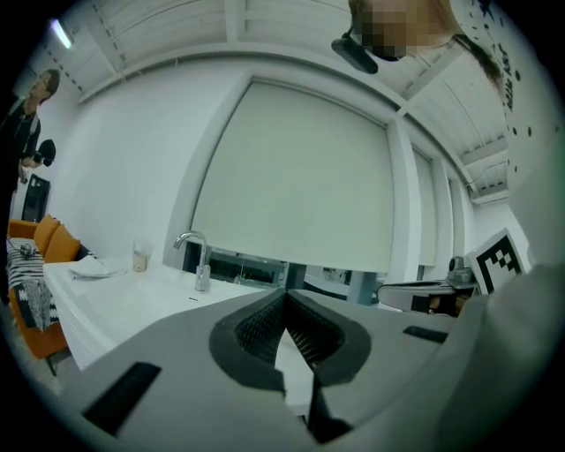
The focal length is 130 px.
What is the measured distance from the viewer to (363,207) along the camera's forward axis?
0.933 metres

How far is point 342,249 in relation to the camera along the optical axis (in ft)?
2.868

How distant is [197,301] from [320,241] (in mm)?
747

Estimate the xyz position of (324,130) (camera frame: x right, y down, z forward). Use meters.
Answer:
(0.338, -0.784, 0.946)

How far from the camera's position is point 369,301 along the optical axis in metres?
1.156

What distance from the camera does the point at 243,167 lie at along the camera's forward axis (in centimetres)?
81.6

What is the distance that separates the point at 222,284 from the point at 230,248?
0.245m

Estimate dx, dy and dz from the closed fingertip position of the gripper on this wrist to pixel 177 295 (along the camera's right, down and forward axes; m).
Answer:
(-0.433, 0.232, 0.305)

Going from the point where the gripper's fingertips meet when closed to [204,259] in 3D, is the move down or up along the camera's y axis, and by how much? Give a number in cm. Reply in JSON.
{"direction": "down", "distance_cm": 9.7}

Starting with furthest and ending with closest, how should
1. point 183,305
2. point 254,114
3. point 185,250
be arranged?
point 254,114 > point 185,250 > point 183,305

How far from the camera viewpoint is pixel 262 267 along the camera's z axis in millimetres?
1317

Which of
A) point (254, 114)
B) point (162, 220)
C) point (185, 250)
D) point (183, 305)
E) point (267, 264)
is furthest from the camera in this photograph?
point (267, 264)

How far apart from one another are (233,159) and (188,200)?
395mm

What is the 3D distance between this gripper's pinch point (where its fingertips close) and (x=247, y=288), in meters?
0.574

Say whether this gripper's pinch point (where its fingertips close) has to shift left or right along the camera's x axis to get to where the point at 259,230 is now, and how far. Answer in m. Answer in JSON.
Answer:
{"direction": "left", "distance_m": 0.157}

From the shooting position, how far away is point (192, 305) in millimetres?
399

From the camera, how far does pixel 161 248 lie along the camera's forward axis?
1.746ft

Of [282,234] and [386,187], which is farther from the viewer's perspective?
[386,187]

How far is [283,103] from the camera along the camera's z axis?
3.009ft

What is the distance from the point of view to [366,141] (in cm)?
101.6

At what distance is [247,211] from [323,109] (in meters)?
1.166

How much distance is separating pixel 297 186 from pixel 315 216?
23.4 cm

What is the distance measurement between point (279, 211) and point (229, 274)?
89.5 centimetres

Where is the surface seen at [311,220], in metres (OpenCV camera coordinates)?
(0.179, -0.027, 0.855)

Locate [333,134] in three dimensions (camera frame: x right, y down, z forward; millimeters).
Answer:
(416, -755, 956)

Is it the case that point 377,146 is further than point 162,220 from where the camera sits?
Yes

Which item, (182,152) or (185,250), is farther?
(185,250)
